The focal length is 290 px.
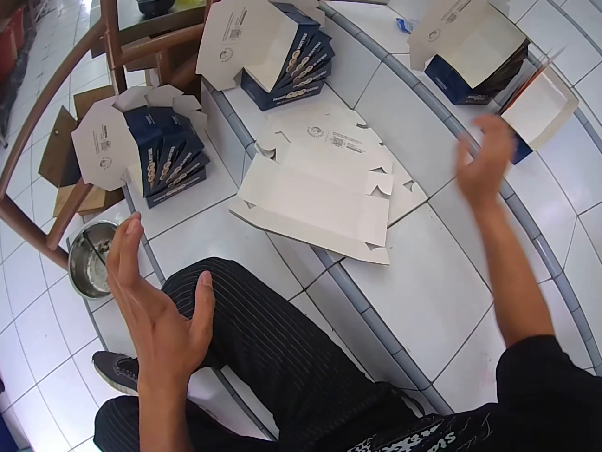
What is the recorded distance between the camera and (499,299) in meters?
0.328

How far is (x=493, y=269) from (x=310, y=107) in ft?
1.737

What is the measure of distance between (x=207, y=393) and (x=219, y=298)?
439 millimetres

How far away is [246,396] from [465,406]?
45.6cm

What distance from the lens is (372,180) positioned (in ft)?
1.900

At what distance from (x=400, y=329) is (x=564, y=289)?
372 millimetres

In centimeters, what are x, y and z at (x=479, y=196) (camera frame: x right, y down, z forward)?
(24.7, -4.5, 34.0)

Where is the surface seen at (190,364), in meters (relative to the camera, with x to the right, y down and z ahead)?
(-0.114, 0.130, 0.239)

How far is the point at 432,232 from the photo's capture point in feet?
1.918

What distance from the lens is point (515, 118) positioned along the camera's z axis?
1.420ft

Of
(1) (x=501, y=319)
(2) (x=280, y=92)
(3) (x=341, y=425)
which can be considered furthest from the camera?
(2) (x=280, y=92)

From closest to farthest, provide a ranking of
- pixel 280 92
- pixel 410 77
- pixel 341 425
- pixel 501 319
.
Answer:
pixel 501 319 < pixel 341 425 < pixel 410 77 < pixel 280 92

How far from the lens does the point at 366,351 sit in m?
0.591

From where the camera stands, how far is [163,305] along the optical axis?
8.74 inches

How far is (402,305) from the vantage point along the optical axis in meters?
0.508

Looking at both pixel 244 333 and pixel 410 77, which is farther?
pixel 410 77

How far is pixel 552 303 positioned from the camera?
0.404 metres

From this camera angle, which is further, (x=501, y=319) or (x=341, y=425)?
(x=341, y=425)

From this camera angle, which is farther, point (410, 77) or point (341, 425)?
point (410, 77)

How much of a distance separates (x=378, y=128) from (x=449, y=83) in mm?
215

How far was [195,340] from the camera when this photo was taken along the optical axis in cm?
24.2

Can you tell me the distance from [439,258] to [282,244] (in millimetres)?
356

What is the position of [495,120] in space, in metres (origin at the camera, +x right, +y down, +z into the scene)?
(0.270, -0.158, 0.316)
